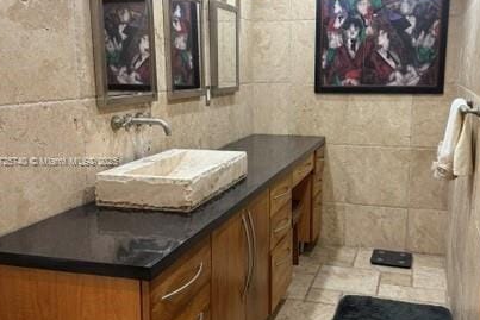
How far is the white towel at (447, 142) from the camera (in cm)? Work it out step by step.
Edge pixels: (457, 97), (441, 178)
Physical size ≈ 38.7 cm
Size in the image = √((457 - 441)² + (178 - 97)²) = 83 px
Focal length ≈ 510 px
Distance from the camera = focal length · physical size / size in the image = 510 · 38.7 / 83 = 237.8 cm
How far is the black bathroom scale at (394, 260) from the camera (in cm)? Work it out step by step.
Edge pixels: (370, 256), (413, 261)
Physical size ≈ 33.2 cm
Size in the image = √((413 - 370)² + (261 - 256)²) = 43 px
Distance from the camera = focal length · physical size / size in the image = 510 · 33.2 / 43 = 393.8 cm
